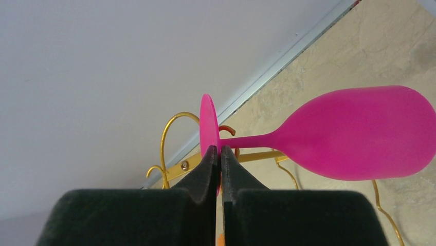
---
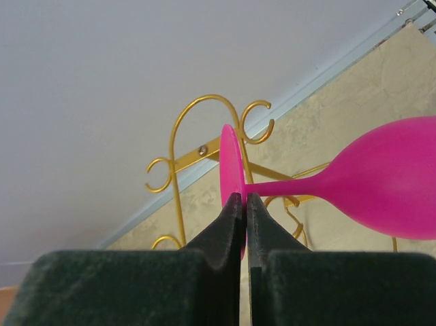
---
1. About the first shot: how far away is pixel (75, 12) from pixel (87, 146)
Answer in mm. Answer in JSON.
{"estimate_mm": 356}
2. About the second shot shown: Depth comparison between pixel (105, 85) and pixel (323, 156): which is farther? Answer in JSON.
{"estimate": "pixel (323, 156)"}
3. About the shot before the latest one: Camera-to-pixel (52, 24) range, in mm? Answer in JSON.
{"estimate_mm": 253}
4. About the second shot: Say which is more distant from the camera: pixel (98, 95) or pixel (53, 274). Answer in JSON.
{"estimate": "pixel (98, 95)"}
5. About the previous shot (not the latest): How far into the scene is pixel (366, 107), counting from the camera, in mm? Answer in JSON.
{"estimate_mm": 161}
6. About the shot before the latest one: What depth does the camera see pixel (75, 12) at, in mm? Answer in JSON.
{"estimate_mm": 252}
